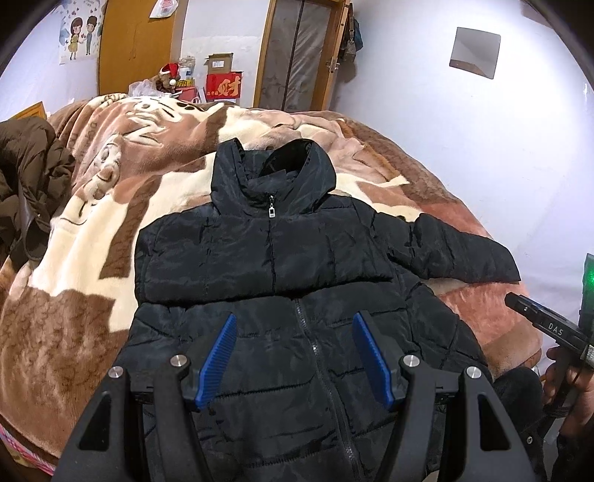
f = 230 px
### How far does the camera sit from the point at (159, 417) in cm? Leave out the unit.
4

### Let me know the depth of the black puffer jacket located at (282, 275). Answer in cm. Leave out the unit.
32

